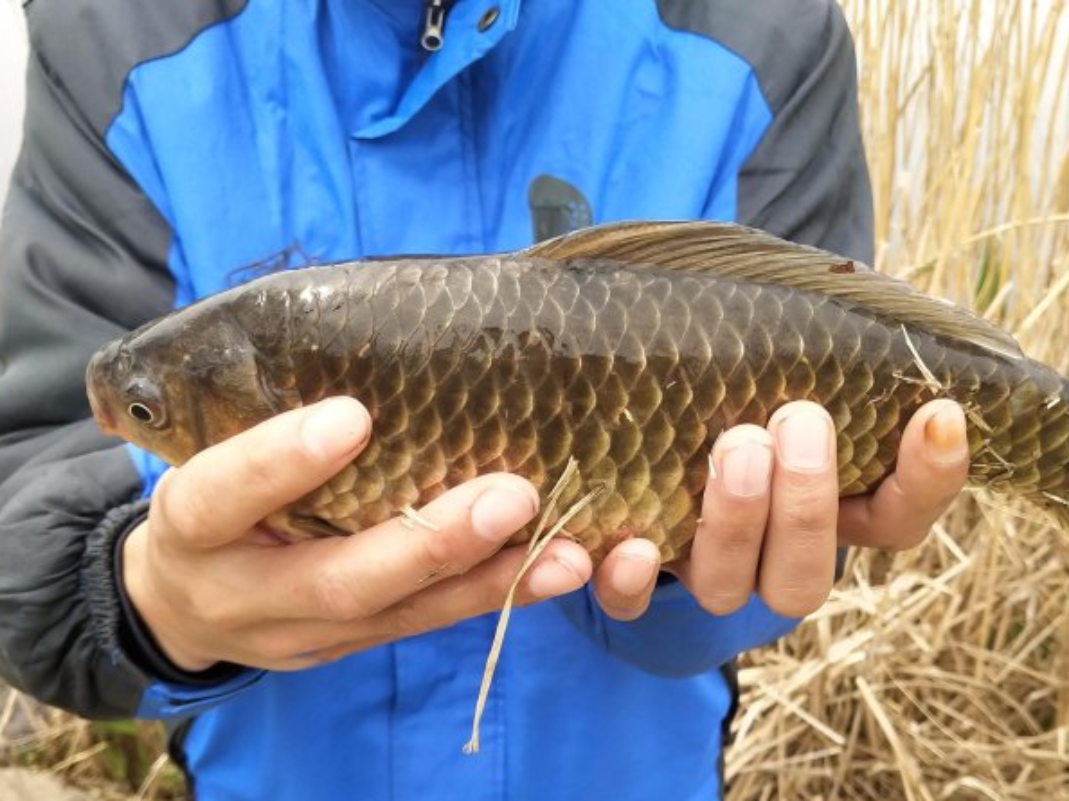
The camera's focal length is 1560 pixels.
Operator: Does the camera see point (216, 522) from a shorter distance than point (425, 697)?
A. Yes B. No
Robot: A
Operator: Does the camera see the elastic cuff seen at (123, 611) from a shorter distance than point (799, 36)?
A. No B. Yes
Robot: B
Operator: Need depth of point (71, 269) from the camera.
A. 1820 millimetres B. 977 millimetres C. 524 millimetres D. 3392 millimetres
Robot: C
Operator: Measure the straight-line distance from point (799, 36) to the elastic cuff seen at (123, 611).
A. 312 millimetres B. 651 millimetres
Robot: A
